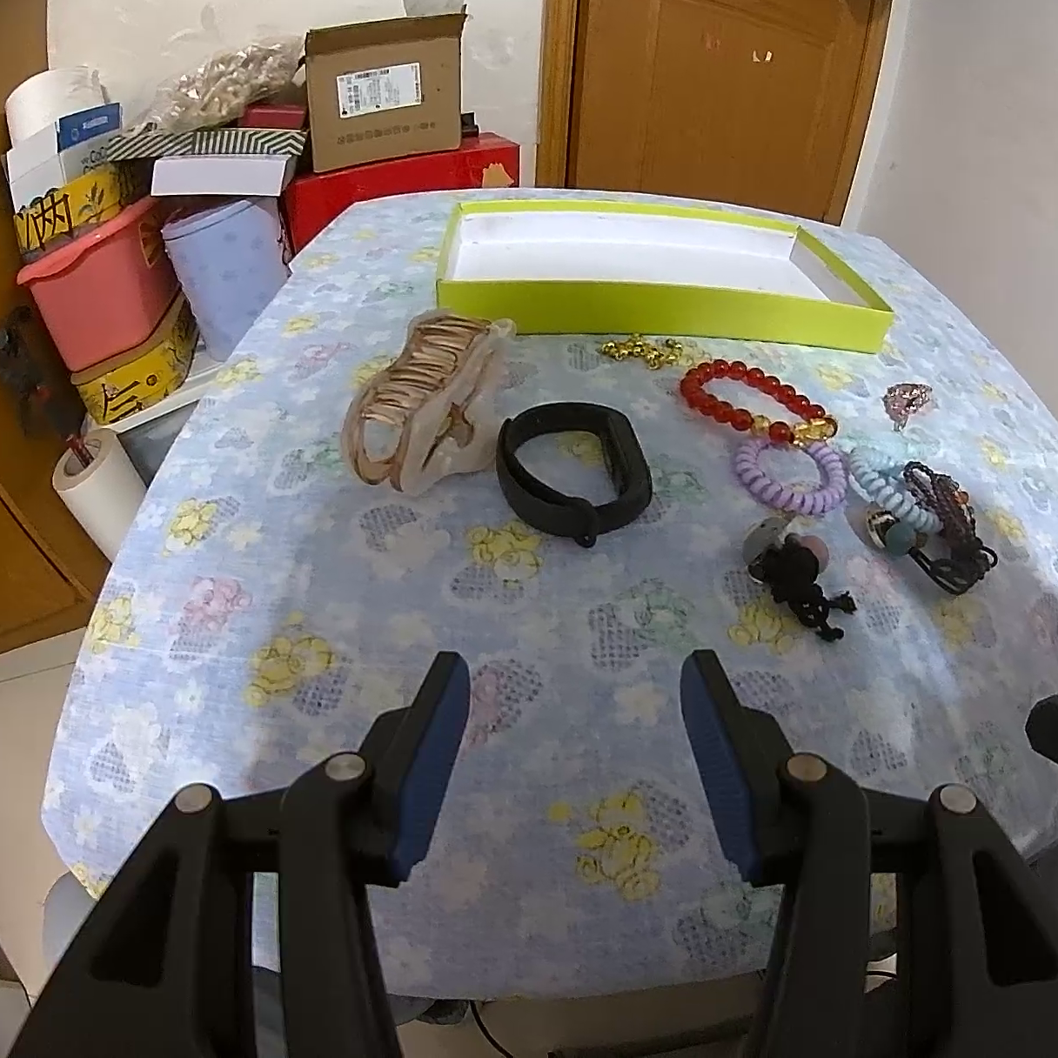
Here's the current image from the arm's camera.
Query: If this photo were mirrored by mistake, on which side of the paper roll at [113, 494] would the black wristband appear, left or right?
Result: Left.
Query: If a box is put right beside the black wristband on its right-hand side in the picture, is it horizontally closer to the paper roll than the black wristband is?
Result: No.
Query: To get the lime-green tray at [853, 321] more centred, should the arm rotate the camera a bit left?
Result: No.
